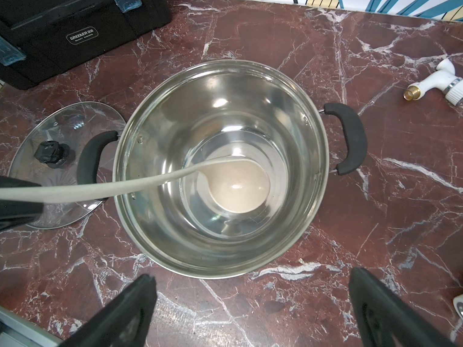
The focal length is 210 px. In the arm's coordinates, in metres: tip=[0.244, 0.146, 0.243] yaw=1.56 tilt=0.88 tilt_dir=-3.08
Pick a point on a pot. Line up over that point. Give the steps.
Pot: pixel (228, 107)
Where the gripper would land: (262, 268)
Gap right in the image ≈ -0.053 m
Gap up in the image ≈ 0.219 m
Image right, in the arm's axes = (cos(yaw), sin(yaw)) = (cos(1.56), sin(1.56)) = (0.011, 1.000)
Image up, in the arm's axes = (-sin(yaw), cos(yaw)) = (-1.000, 0.011)
Move = gap right × image right + gap up × image up = -0.053 × (0.011, 1.000) + 0.219 × (-1.000, 0.011) = (-0.220, -0.051) m
Goal = tip + move = (0.244, 0.146) + (-0.220, -0.051) = (0.024, 0.095) m
Distance to move = √((-0.220)² + (-0.051)²) = 0.226 m
Lined up before the move (within 0.02 m)? 0.226 ≥ 0.02, so no
